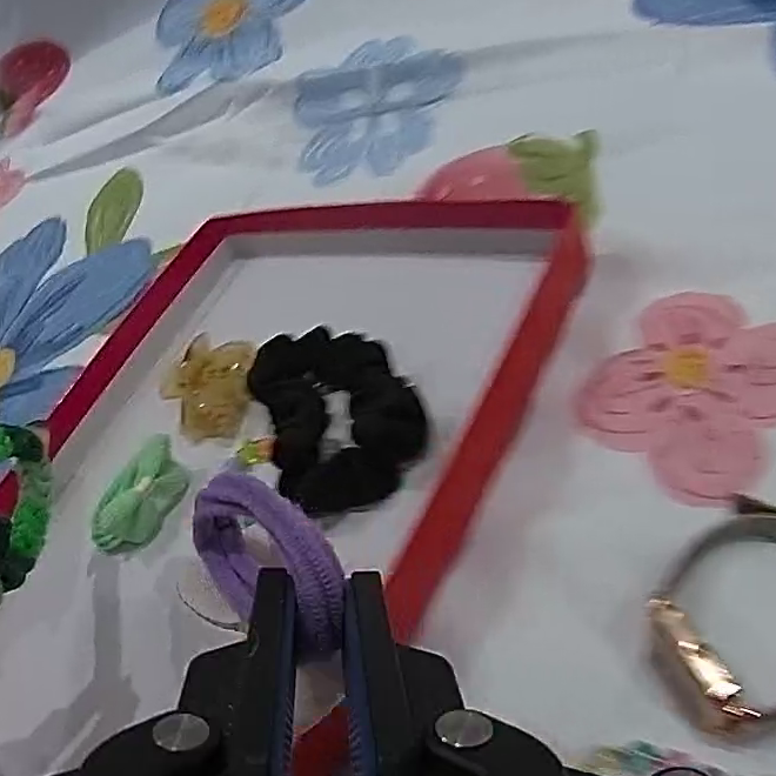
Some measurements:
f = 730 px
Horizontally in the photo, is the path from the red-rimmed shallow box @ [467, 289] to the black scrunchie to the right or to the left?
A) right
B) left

B

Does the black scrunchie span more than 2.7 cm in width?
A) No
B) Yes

B

